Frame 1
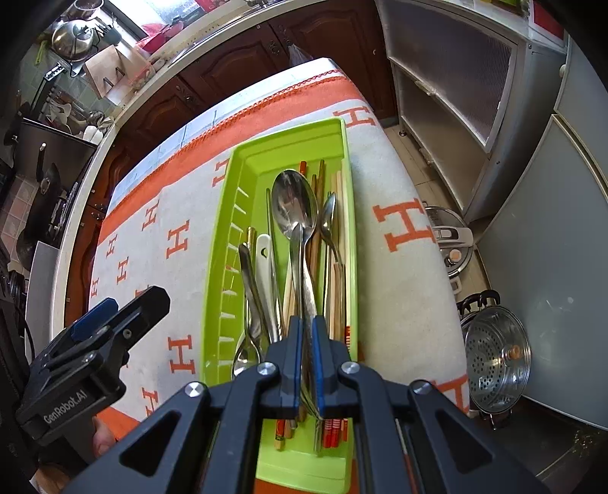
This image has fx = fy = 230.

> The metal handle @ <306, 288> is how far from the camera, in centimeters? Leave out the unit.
17.2
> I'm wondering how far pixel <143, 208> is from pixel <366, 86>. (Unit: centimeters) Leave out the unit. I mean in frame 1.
92.6
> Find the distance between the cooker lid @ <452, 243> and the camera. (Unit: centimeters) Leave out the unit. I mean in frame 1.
59.3
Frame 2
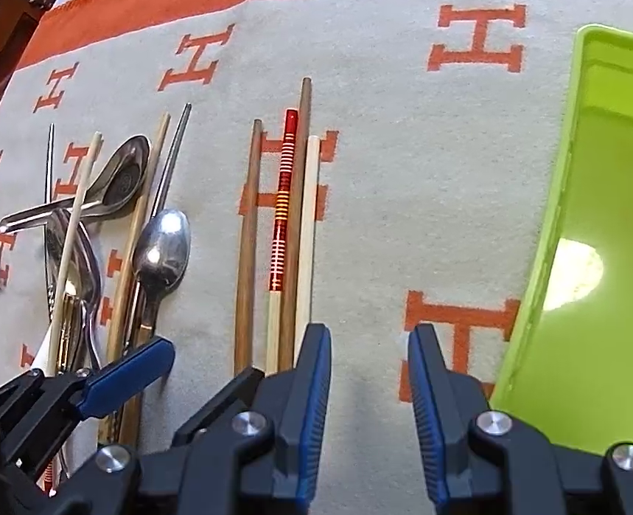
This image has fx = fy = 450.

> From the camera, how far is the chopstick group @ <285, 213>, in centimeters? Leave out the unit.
20.4
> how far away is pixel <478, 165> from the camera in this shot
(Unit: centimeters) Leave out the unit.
17.8
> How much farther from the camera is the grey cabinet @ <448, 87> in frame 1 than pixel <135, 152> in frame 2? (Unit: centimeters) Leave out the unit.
14.0
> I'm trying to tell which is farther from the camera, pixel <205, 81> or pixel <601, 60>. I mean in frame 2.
pixel <205, 81>
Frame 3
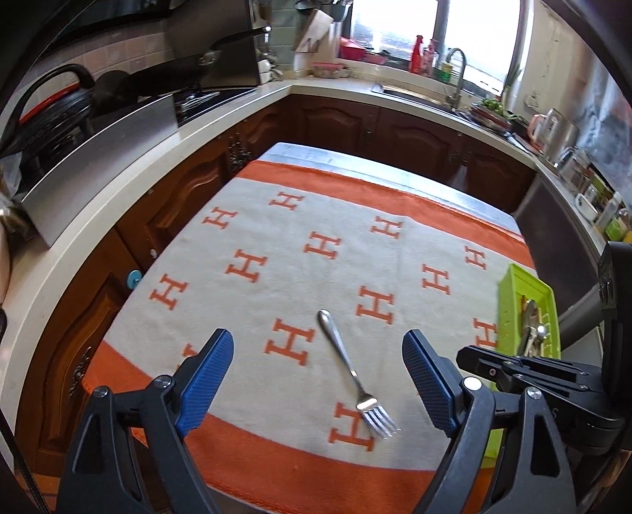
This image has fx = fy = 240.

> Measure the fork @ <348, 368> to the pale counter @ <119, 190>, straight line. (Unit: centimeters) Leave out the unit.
39.3
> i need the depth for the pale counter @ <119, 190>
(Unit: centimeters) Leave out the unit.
25.9
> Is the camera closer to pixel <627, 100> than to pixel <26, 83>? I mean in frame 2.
Yes
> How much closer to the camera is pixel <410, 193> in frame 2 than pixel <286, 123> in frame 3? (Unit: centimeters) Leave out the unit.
66.8
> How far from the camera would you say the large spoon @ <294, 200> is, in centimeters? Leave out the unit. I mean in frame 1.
18.5
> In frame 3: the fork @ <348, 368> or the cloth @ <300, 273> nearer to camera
fork
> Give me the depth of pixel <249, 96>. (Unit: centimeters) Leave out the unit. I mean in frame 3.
58.2
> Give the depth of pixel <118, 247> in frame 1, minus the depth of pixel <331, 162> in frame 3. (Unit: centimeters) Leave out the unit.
-15.6
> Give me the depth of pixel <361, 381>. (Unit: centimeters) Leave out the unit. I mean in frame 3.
23.2
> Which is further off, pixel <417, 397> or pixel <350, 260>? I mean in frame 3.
pixel <350, 260>
